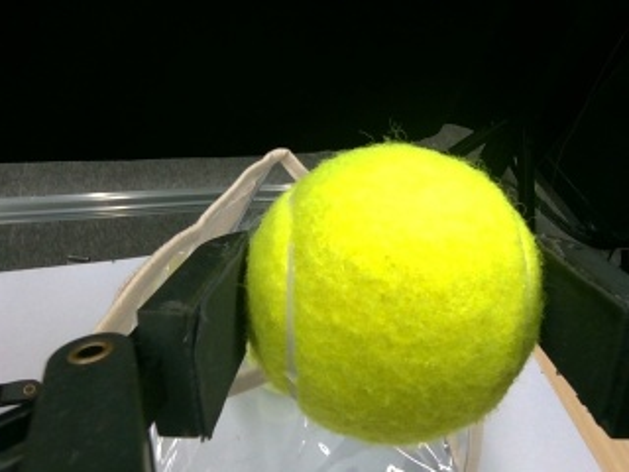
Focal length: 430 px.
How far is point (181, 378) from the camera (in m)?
0.066
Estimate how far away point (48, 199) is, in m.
1.204
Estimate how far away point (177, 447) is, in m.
0.311
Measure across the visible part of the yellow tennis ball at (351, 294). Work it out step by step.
True span ~ 5.8 cm
Endpoints: (246, 294), (541, 294)
Span in the image = 541 - 246 = 295 px
